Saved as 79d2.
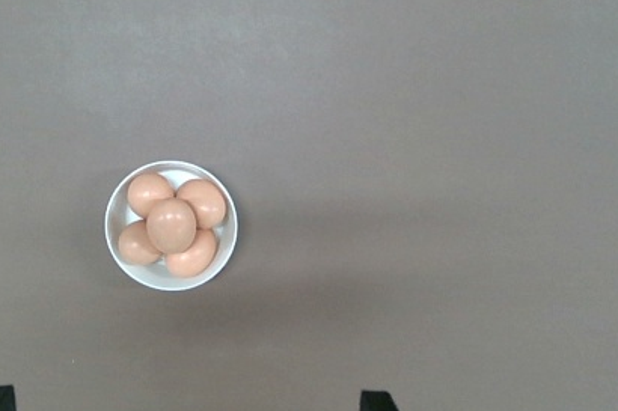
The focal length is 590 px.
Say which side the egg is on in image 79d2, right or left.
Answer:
Left.
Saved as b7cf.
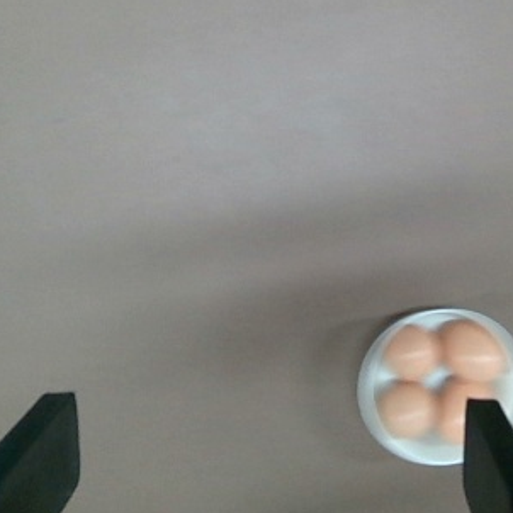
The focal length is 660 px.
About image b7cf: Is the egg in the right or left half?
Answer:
Right.
